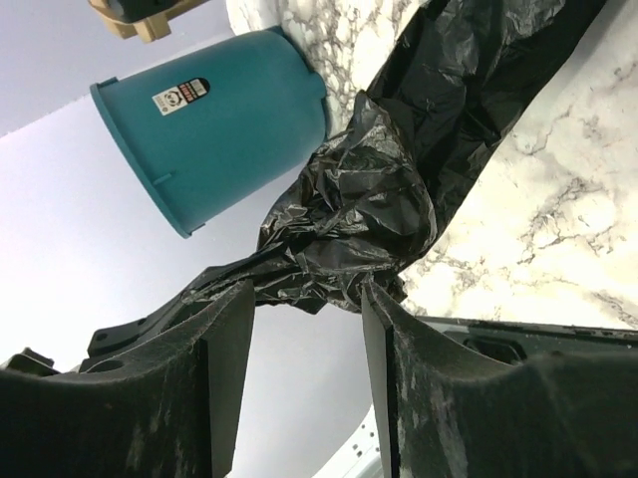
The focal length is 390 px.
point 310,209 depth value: 19.5 cm
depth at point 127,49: 77.2 cm
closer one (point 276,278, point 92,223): Point 276,278
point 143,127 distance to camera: 46.6 cm
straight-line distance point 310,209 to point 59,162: 81.1 cm
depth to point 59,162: 79.0 cm
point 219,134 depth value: 49.9 cm
